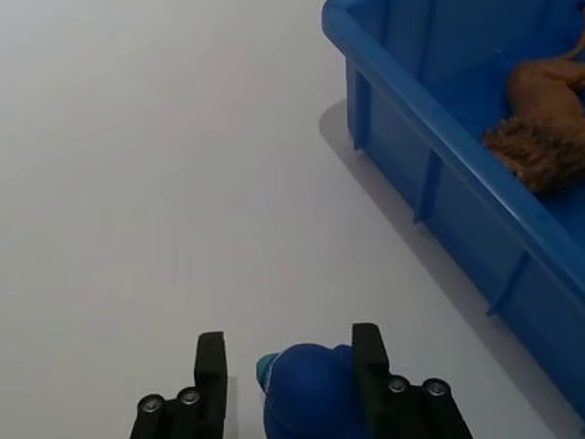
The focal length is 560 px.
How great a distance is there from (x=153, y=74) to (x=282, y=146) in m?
0.085

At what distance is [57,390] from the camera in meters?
0.201

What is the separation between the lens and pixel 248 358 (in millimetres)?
207

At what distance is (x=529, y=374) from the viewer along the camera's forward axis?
20.0 cm

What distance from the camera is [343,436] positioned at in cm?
15.7

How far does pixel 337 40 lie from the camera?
189 millimetres

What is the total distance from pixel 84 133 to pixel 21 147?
3.1 cm

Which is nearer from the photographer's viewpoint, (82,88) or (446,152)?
(446,152)

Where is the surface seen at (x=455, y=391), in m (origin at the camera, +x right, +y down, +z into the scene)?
(0.055, 0.058, 0.198)

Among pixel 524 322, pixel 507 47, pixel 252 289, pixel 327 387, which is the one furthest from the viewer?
pixel 507 47

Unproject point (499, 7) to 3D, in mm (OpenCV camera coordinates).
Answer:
(90, -93, 241)

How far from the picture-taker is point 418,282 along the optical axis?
22.0 centimetres

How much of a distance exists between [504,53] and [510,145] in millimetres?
81

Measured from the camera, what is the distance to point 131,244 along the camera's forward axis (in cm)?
23.2

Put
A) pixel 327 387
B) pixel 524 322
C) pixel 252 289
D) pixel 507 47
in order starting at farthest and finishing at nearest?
pixel 507 47
pixel 252 289
pixel 524 322
pixel 327 387

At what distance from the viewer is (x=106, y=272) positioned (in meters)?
0.226

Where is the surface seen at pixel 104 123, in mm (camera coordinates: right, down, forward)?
(-93, -47, 268)

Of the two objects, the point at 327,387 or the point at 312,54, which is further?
the point at 312,54

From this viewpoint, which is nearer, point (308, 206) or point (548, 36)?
point (308, 206)

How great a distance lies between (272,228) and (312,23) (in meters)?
0.133

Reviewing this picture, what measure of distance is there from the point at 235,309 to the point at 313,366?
6.2 cm

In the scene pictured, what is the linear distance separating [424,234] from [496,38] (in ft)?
0.340

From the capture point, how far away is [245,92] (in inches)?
10.86
